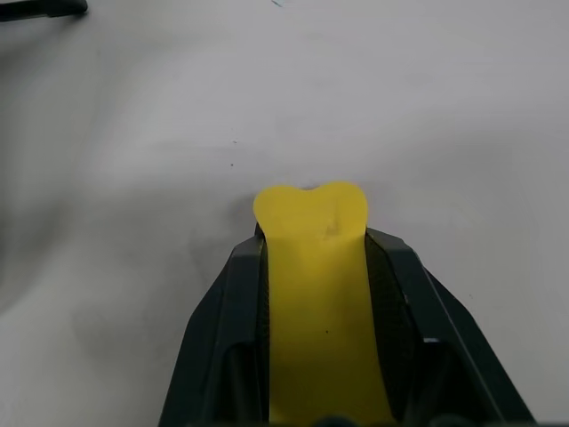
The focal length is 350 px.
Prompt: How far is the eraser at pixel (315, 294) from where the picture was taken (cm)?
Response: Approximately 8.7 centimeters.

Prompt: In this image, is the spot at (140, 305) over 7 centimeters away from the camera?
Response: Yes.

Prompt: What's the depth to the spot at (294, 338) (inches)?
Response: Somewhere near 3.3 inches.

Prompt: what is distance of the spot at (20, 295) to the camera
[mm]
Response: 100 millimeters.

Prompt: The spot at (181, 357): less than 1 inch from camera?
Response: No.

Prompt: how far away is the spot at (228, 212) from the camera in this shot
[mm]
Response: I'd say 116 millimeters.

